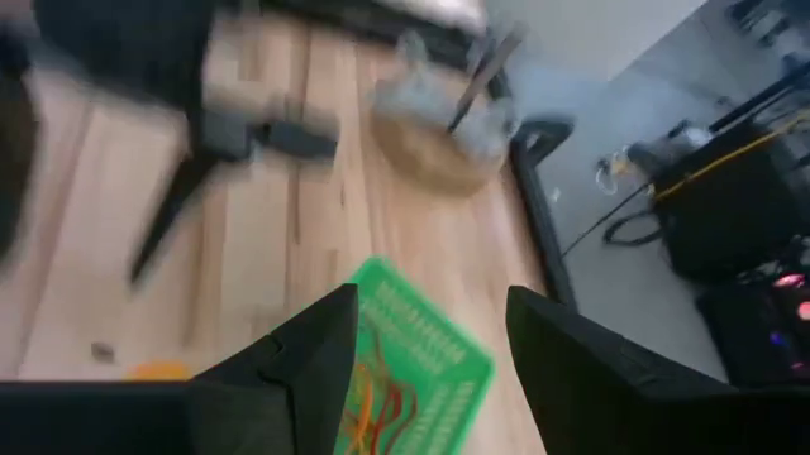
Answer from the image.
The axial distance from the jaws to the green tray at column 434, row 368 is 15 centimetres.
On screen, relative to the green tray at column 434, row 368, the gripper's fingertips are higher.
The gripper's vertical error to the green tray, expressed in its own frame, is 14 centimetres down.
